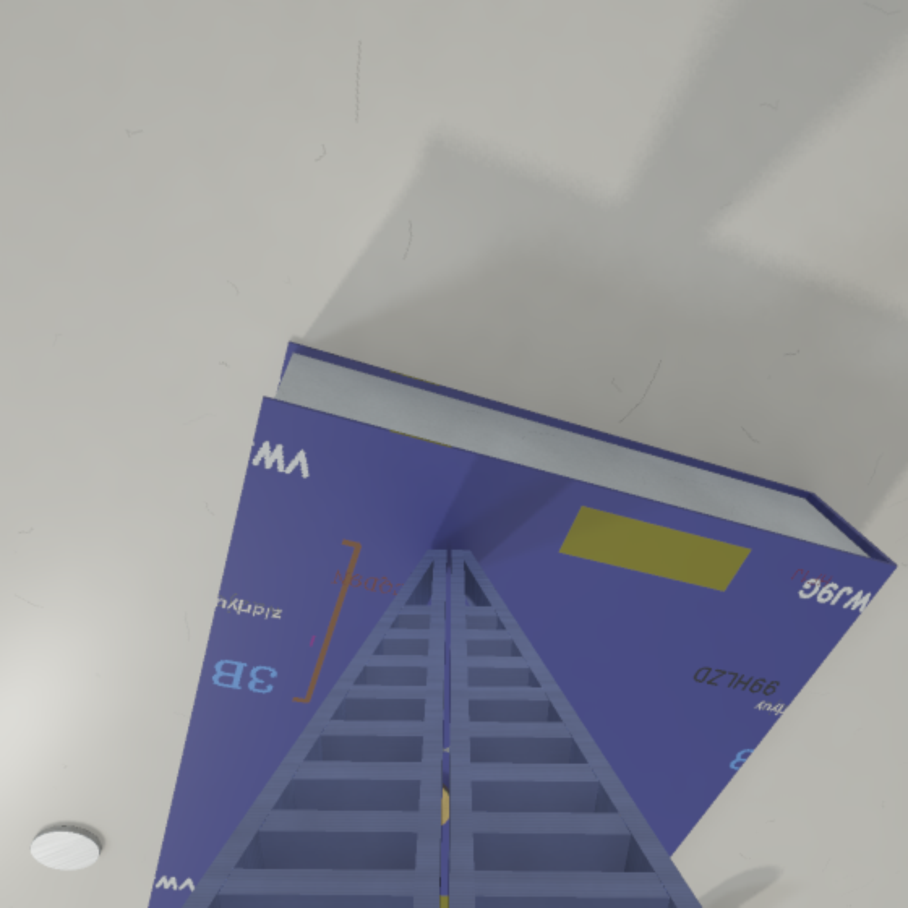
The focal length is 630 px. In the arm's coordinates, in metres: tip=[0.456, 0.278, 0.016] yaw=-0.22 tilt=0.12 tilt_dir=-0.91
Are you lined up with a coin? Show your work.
Coin: pixel (65, 847)
Where the gripper would land: (448, 560)
Gap right in the picture ≈ -0.120 m
Gap up in the picture ≈ -0.130 m
Picture right, in the arm's axes = (cos(yaw), sin(yaw)) = (cos(-0.22), sin(-0.22)) = (0.976, -0.218)
Picture up, in the arm's axes = (-sin(yaw), cos(yaw)) = (0.218, 0.976)
Move = gap right × picture right + gap up × picture up = -0.120 × (0.976, -0.218) + (-0.130) × (0.218, 0.976) = (-0.145, -0.101) m
New position = tip + move = (0.456, 0.278) + (-0.145, -0.101) = (0.311, 0.177) m
Length of the move = √((-0.145)² + (-0.101)²) = 0.177 m
Lined up (within 0.02 m)? 0.177 ≥ 0.02, so no
